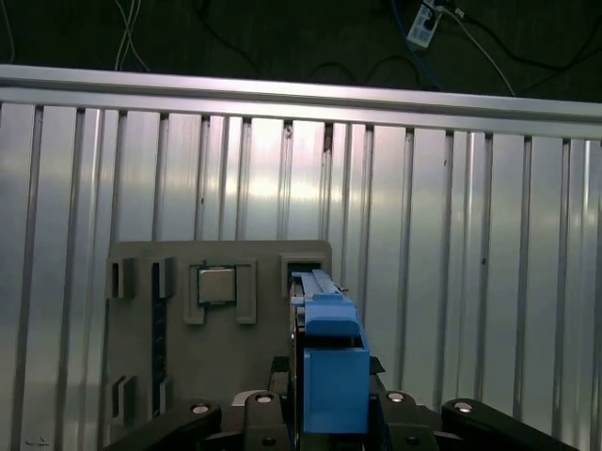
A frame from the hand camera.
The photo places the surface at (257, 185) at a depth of 36.2 centimeters.
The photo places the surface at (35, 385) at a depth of 34.8 centimeters.
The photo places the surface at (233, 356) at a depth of 34.7 centimeters.
